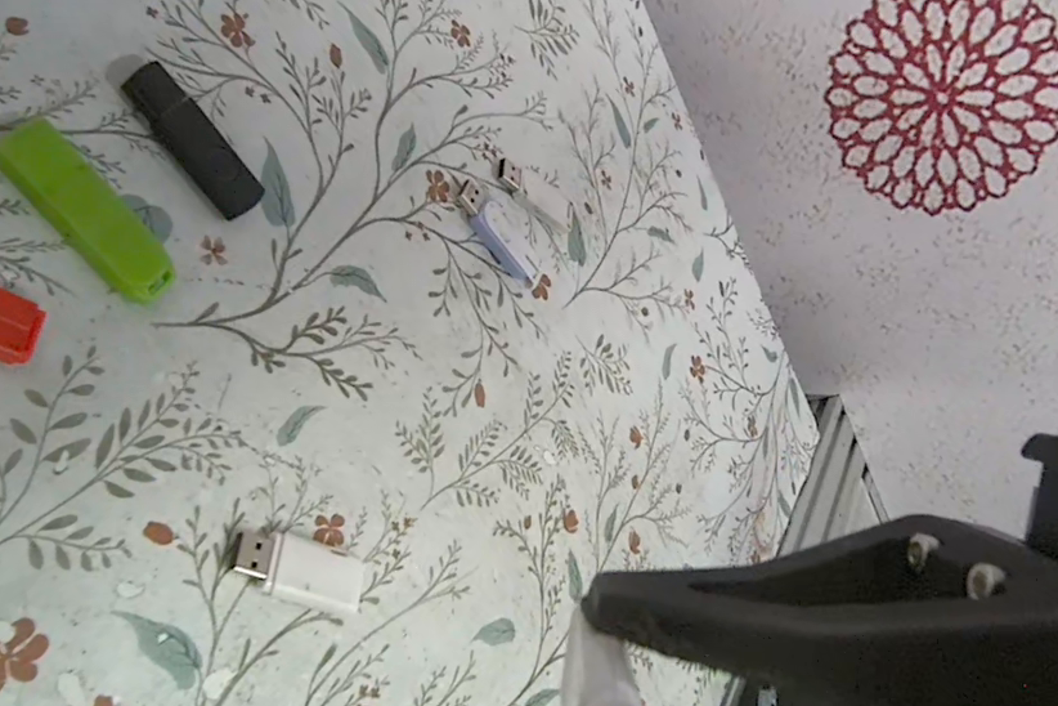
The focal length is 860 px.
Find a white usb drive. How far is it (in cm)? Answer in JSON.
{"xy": [282, 559], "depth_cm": 28.3}
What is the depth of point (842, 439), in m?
0.77
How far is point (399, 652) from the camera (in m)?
0.32
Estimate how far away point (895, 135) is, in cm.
68.6
